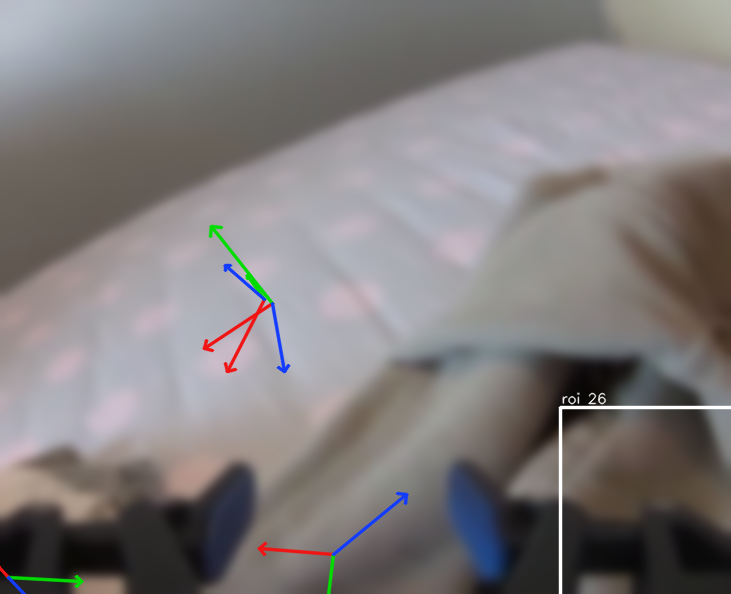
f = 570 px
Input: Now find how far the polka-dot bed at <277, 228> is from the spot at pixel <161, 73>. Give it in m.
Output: 1.20 m
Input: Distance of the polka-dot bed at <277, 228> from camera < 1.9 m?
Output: yes
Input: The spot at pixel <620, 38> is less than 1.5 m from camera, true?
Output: no
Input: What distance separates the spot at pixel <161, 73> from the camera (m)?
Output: 1.69 m
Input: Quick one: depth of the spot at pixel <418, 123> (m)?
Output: 1.07 m
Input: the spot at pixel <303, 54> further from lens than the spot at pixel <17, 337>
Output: yes
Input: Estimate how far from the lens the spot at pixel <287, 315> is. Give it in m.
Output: 0.64 m
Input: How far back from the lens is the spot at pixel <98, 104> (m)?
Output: 1.65 m
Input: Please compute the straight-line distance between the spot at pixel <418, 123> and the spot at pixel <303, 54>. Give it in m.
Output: 0.96 m
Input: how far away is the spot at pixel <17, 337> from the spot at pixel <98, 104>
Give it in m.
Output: 1.11 m
